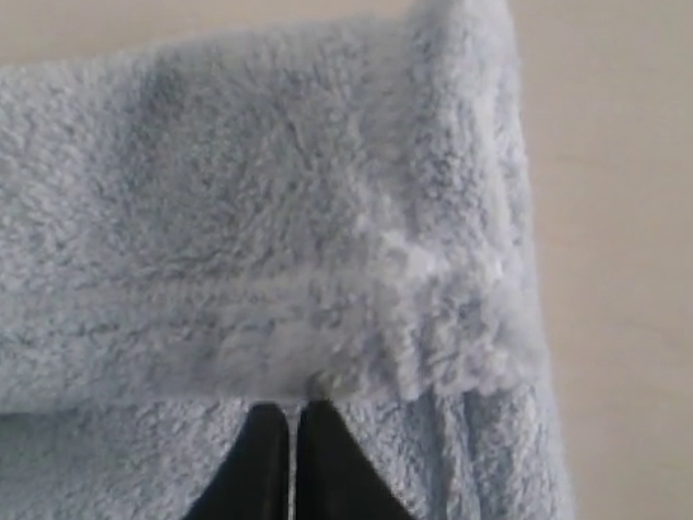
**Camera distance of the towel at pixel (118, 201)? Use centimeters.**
14.1 cm

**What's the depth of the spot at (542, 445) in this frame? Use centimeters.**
13.9 cm

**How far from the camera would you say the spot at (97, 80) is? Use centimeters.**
14.2 cm

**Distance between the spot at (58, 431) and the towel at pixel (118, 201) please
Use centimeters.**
4.8 cm

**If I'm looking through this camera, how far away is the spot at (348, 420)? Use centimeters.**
14.0 cm

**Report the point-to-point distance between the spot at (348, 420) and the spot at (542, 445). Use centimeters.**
3.5 cm

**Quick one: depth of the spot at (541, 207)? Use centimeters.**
15.1 cm

